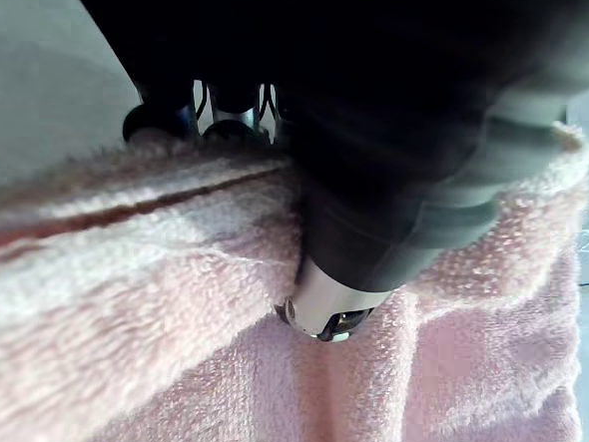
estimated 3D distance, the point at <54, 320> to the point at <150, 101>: 3 inches
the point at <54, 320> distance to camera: 4 inches
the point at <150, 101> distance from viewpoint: 4 inches
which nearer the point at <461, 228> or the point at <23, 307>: The point at <461, 228>
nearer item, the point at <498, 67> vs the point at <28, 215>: The point at <498, 67>
